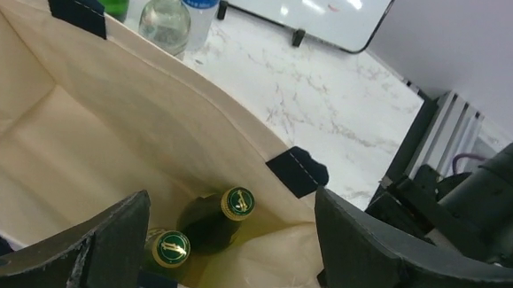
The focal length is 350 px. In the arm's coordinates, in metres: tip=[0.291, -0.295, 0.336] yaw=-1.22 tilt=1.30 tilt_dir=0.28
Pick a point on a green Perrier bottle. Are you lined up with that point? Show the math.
Green Perrier bottle: pixel (210, 221)
Where the gripper would land if lowered vertically: (186, 247)
Gap right in the image ≈ 0.029 m
Gap up in the image ≈ 0.035 m
Image right, in the arm's axes = (cos(yaw), sin(yaw)) = (cos(-1.22), sin(-1.22)) = (0.344, -0.939)
Image up, in the arm's axes = (-sin(yaw), cos(yaw)) = (0.939, 0.344)
Move = gap right × image right + gap up × image up = 0.029 × (0.344, -0.939) + 0.035 × (0.939, 0.344) = (0.043, -0.015) m
New position = tip + move = (0.291, -0.295) + (0.043, -0.015) = (0.334, -0.310) m
Length of the move = √(0.043² + (-0.015)²) = 0.046 m
Lined up (within 0.02 m)? 0.046 ≥ 0.02, so no
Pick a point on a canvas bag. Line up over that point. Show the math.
Canvas bag: pixel (73, 116)
Where the gripper would land if lowered vertically: (186, 247)
Gap right in the image ≈ -0.139 m
Gap up in the image ≈ 0.188 m
Image right, in the arm's axes = (cos(yaw), sin(yaw)) = (cos(-1.22), sin(-1.22)) = (0.344, -0.939)
Image up, in the arm's axes = (-sin(yaw), cos(yaw)) = (0.939, 0.344)
Move = gap right × image right + gap up × image up = -0.139 × (0.344, -0.939) + 0.188 × (0.939, 0.344) = (0.129, 0.195) m
New position = tip + move = (0.291, -0.295) + (0.129, 0.195) = (0.420, -0.100) m
Length of the move = √(0.129² + 0.195²) = 0.234 m
Lined up before the move (within 0.02 m)? 0.234 ≥ 0.02, so no
